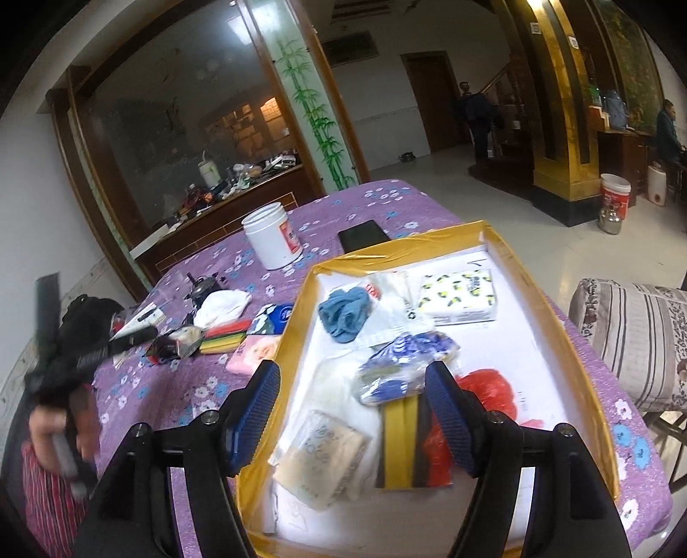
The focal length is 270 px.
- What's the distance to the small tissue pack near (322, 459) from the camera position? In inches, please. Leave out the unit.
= 6.1
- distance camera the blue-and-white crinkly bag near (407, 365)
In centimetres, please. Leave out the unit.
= 17.4
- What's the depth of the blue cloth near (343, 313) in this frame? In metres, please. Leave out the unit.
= 0.246
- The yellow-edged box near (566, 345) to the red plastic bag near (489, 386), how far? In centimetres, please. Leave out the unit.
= 6.5
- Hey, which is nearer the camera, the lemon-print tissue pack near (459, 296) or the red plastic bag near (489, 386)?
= red plastic bag
